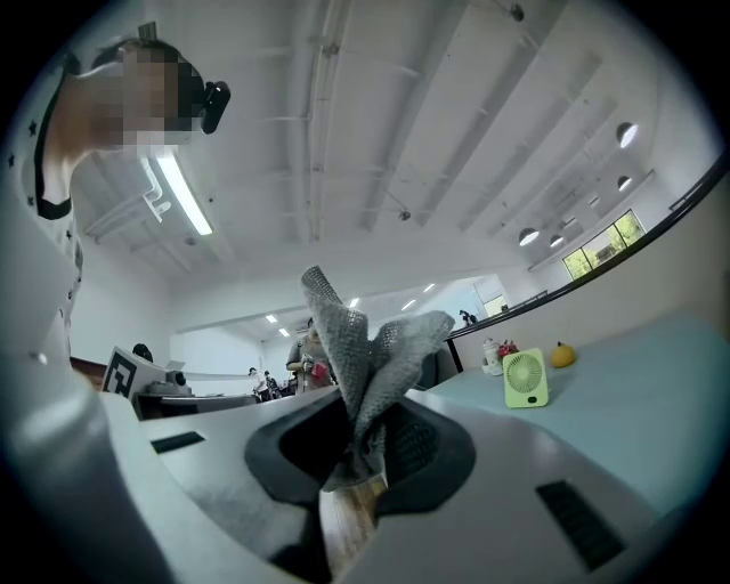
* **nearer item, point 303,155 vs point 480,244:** Point 303,155.
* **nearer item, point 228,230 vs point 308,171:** Point 308,171.
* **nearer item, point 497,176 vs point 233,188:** Point 233,188.
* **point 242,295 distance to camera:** 2.45 m.
